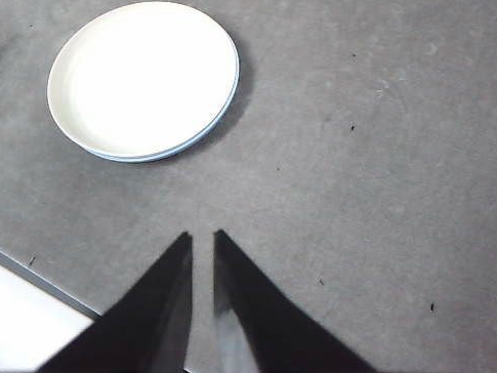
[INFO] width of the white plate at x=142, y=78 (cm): 19.6
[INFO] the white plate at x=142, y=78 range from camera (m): 0.510
